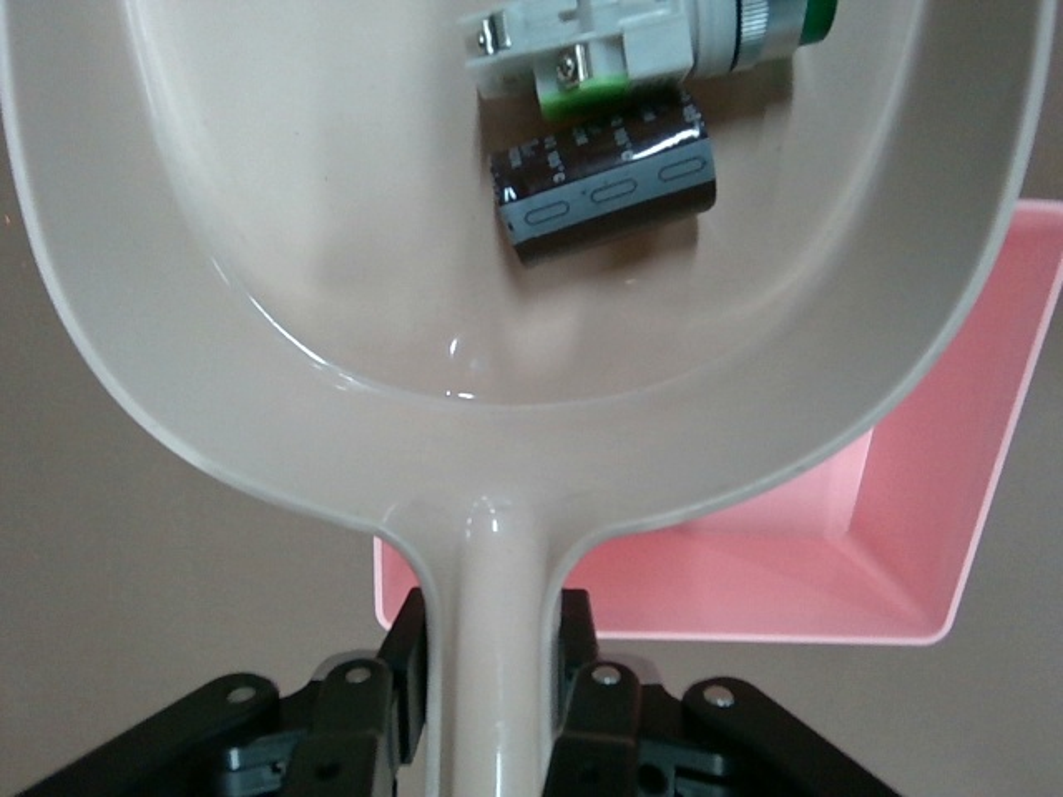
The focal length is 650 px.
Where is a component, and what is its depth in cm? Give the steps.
Location: (595, 181)
Edges: (499, 207), (709, 144)
Span in the image = √((709 − 499)² + (207 − 144)²) = 219 px
True span ≈ 6.0 cm
Distance = focal length × true span / span in the image = 650 × 6.0 / 219 = 17.8 cm
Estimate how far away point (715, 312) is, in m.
0.188
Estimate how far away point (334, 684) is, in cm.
11.4
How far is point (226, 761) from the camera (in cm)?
10.3
